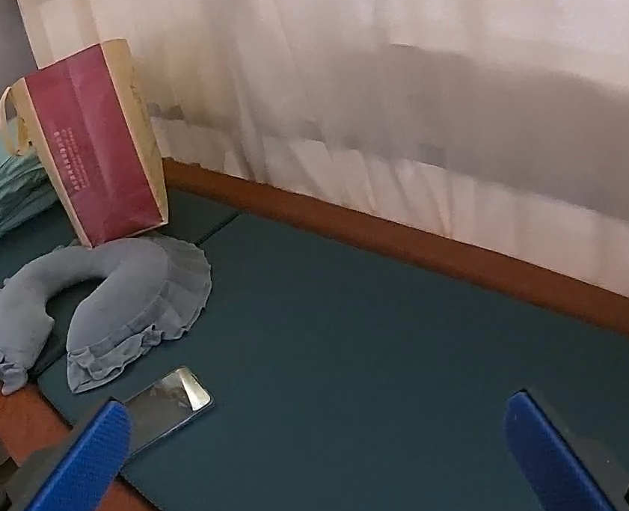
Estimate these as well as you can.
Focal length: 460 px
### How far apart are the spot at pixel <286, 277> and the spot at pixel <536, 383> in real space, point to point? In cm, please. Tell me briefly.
I get 38.9 centimeters.

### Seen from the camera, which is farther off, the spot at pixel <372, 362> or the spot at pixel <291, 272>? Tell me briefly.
The spot at pixel <291, 272> is farther.

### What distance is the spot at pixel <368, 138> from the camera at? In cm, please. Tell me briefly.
Depth: 72.5 centimeters.

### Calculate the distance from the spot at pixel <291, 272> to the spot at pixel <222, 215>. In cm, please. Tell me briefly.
That's roughly 23.3 centimeters.

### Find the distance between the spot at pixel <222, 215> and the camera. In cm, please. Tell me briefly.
Close to 86.0 centimeters.

